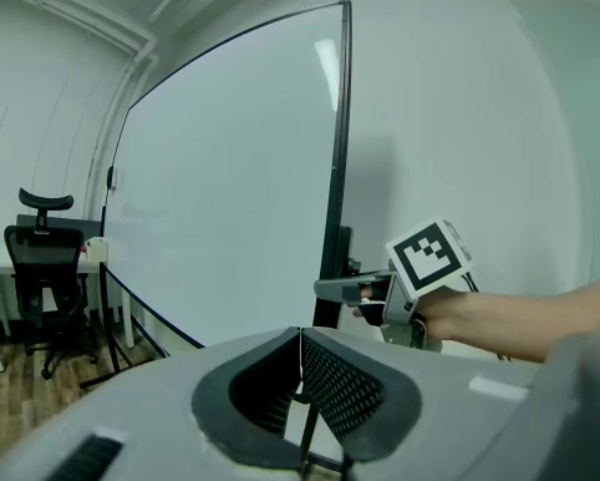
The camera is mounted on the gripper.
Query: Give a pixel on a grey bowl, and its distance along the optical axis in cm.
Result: I don't see any grey bowl in this image.
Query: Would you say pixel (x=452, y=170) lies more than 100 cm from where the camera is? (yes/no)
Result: no
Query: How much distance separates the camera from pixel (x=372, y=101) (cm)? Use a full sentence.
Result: Relative to the camera, pixel (x=372, y=101) sits at a depth of 57.0 cm.
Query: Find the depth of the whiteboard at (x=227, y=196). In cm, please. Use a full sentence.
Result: The range from the camera to the whiteboard at (x=227, y=196) is 35.7 cm.
